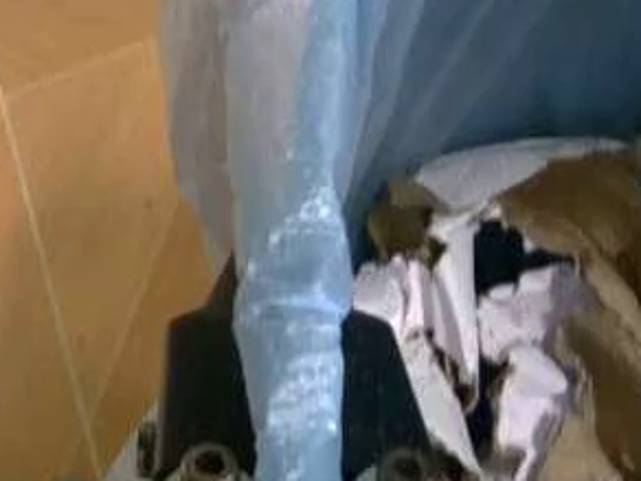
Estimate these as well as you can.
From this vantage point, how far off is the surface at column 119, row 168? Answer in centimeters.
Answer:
48.9 cm
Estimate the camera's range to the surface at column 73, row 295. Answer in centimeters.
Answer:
44.7 cm
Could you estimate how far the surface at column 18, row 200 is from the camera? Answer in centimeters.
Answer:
46.4 cm
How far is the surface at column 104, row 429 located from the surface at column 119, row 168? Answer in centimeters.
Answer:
14.3 cm
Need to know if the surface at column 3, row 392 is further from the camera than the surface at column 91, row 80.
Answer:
no
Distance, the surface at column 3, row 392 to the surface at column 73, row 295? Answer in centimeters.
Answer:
6.5 cm
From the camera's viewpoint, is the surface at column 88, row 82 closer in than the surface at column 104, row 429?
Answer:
no
